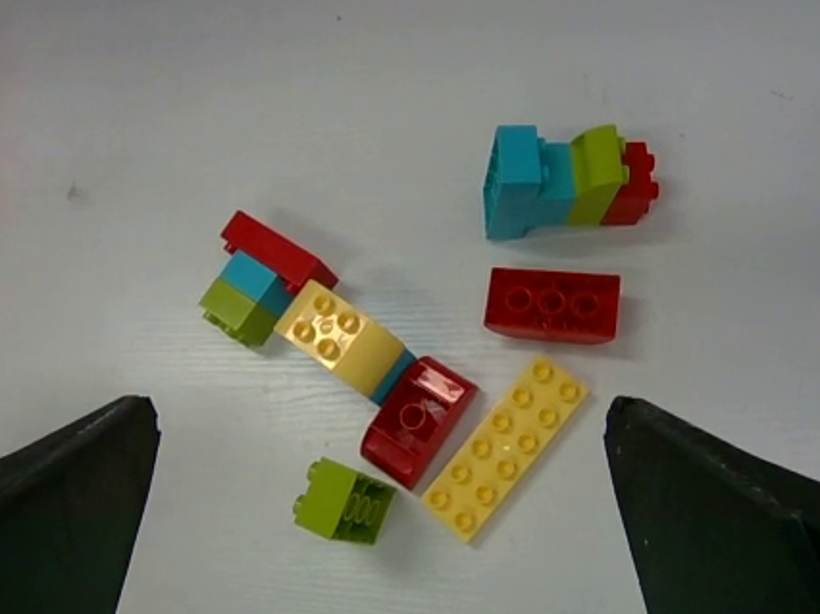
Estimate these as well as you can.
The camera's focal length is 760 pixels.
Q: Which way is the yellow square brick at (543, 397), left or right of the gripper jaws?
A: Right.
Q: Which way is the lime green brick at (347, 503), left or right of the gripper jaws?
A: Left.
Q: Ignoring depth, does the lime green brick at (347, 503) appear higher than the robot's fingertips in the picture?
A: No.
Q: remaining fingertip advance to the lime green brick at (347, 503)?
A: 2.8 inches.
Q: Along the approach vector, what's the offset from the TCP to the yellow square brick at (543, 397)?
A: 5.0 inches.
